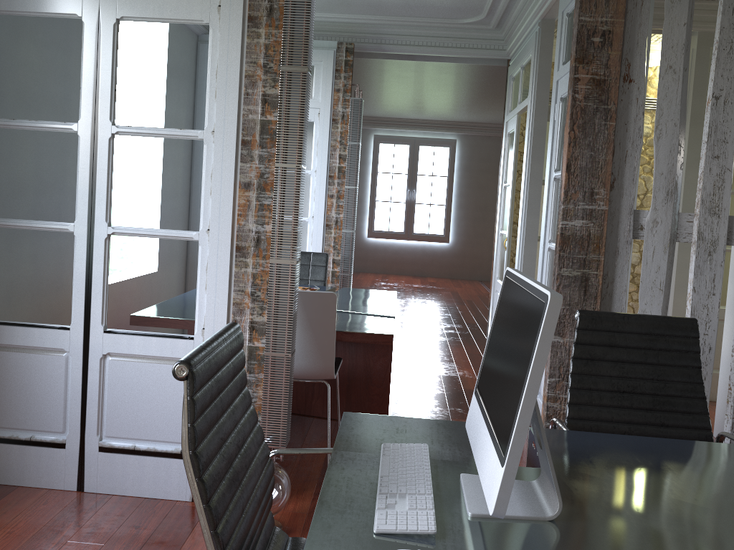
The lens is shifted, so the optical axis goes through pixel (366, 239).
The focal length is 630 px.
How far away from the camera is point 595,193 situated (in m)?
2.49

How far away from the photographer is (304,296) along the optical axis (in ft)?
9.92

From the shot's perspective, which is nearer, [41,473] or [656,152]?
[656,152]

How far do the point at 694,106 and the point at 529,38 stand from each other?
4.37ft

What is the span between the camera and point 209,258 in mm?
2700

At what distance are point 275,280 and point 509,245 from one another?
10.5 ft

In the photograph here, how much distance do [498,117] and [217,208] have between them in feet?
30.3

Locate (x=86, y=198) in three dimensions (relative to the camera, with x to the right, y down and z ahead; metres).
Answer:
(-1.21, -0.18, 2.73)

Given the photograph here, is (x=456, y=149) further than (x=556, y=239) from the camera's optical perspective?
Yes

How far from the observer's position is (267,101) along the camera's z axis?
8.66 feet

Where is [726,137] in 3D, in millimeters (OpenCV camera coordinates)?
(1412, -403, 2493)

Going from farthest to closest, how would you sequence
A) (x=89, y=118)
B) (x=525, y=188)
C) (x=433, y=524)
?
(x=525, y=188) → (x=89, y=118) → (x=433, y=524)

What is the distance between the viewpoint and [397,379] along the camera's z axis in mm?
4942

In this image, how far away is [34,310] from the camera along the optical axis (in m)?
2.78

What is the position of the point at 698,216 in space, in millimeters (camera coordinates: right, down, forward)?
(1314, -91, 2516)

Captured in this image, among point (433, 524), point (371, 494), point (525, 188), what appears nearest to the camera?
point (433, 524)

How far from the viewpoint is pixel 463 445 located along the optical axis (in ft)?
5.48

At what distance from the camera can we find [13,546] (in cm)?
235

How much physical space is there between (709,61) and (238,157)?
385 cm

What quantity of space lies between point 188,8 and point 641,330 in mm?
2183

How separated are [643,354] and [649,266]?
1.53ft

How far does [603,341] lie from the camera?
2.22 metres

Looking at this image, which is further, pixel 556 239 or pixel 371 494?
pixel 556 239
